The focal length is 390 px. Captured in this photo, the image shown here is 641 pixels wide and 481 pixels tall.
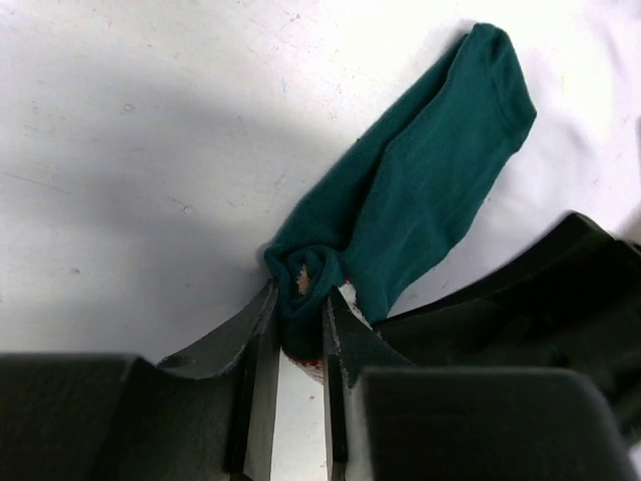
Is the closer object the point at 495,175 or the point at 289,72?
the point at 289,72

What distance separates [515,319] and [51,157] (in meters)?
0.18

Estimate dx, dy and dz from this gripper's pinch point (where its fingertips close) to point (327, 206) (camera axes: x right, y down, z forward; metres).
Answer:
(0.009, -0.032, 0.008)

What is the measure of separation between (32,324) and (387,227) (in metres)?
0.13

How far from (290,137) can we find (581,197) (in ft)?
1.04

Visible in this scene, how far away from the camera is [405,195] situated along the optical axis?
17.9 cm

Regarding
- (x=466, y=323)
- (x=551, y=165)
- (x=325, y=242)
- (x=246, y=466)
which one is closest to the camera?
(x=246, y=466)

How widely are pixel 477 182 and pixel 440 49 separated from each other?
7.5 centimetres

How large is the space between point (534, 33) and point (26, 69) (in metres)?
0.24

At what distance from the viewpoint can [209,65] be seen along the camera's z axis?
0.381 feet

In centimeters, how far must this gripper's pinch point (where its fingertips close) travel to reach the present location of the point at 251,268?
2.1

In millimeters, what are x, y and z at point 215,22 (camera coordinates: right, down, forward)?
(-30, -64, 113)

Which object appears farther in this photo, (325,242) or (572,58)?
(572,58)

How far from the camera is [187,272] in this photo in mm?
133

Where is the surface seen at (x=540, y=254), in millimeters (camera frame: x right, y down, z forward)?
(101, 5, 178)

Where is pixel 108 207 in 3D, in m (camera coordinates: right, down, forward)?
(-0.060, -0.010, 0.112)

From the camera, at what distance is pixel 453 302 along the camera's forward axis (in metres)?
0.18

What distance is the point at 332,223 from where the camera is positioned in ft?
0.52

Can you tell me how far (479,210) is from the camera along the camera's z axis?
24.2 cm

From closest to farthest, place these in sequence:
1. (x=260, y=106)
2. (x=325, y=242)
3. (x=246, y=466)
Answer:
(x=246, y=466)
(x=260, y=106)
(x=325, y=242)

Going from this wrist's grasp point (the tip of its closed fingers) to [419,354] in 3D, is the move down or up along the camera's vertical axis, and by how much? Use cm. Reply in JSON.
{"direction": "down", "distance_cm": 3.4}

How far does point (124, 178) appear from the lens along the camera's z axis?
11.2cm

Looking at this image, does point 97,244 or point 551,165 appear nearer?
point 97,244

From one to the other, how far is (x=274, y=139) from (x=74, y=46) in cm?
6.3

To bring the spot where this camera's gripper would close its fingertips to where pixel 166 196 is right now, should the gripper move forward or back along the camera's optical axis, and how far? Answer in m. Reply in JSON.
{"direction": "back", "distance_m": 0.028}

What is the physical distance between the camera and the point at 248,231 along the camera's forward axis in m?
0.14

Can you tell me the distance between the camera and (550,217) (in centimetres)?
31.5
